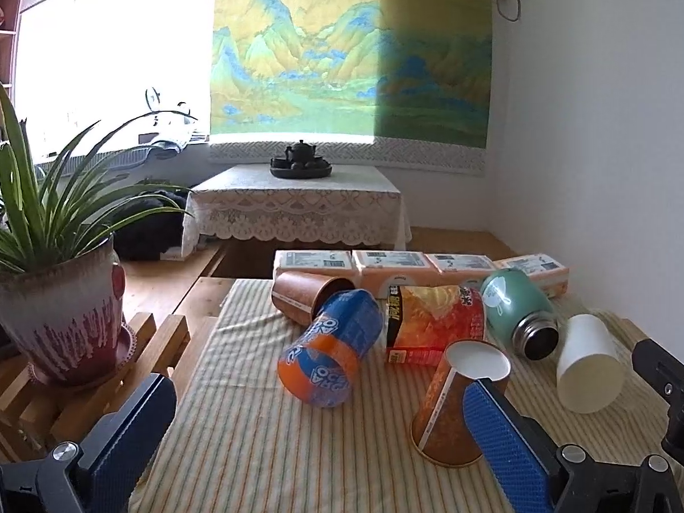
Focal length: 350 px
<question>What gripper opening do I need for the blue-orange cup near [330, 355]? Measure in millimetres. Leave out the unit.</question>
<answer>58</answer>
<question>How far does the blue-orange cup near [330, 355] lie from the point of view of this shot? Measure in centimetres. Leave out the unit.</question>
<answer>27.8</answer>
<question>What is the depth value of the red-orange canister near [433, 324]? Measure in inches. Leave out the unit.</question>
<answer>12.5</answer>
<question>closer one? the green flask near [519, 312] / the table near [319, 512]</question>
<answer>table</answer>
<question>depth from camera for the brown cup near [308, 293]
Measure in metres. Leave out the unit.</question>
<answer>0.383</answer>
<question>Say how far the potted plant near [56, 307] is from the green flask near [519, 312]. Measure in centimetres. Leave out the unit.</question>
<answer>47.2</answer>
